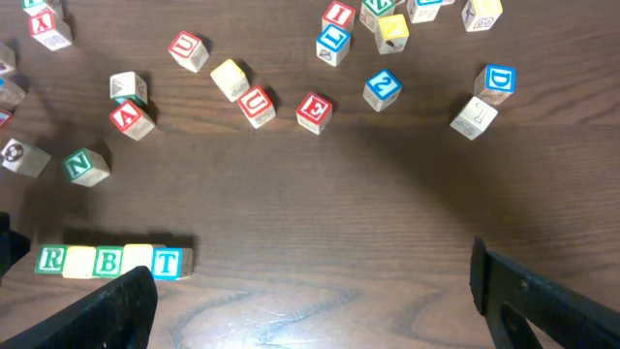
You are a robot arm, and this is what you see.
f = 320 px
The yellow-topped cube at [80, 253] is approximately 29mm in width.
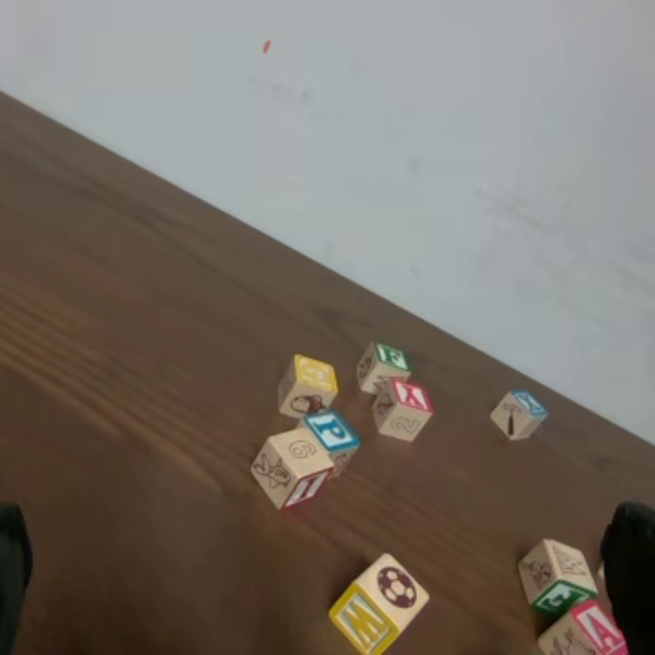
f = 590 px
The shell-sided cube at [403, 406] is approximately 43mm in width.
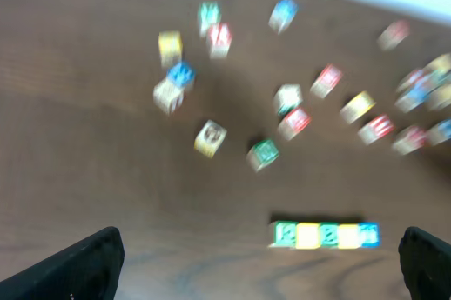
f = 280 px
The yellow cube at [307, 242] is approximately 31mm in width.
